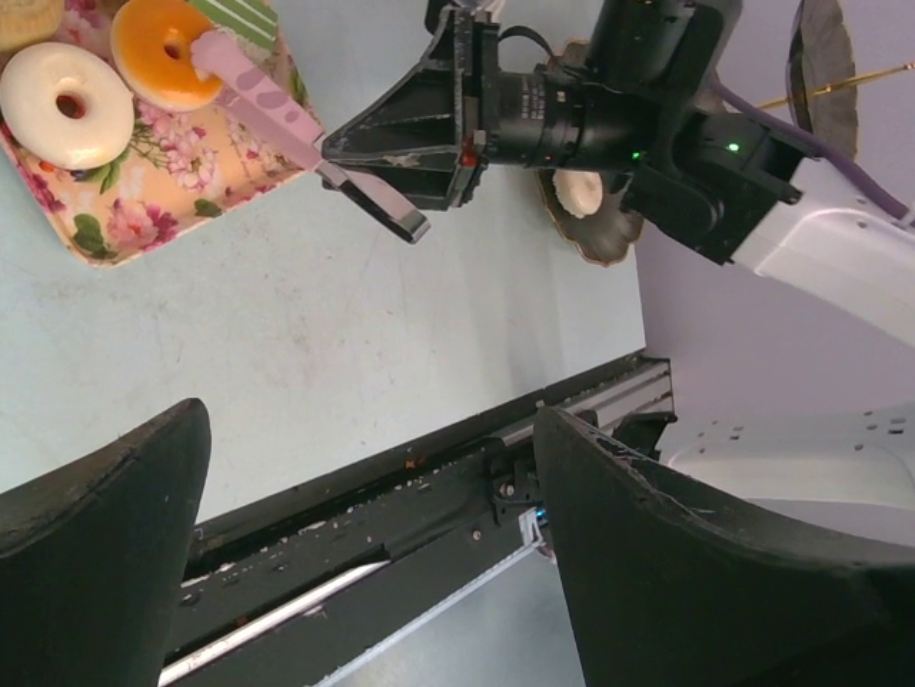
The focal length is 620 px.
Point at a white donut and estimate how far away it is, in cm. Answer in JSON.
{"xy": [53, 75], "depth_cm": 33.0}
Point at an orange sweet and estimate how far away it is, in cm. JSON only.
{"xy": [137, 49], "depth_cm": 35.7}
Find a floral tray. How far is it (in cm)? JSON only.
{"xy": [196, 165], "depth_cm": 41.8}
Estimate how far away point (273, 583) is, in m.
0.451
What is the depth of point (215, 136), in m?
0.426
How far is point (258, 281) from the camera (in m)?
0.451
